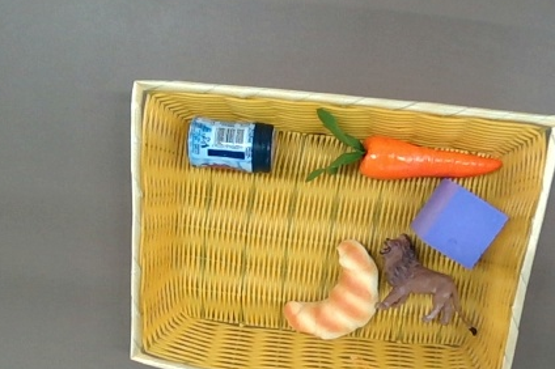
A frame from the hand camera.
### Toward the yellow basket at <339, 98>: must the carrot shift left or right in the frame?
left

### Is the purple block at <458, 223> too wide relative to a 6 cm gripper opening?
Yes.

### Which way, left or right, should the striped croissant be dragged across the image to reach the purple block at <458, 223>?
right

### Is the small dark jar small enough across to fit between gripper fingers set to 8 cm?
Yes.

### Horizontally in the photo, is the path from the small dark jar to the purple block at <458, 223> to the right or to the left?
right

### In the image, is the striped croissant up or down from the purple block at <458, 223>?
down

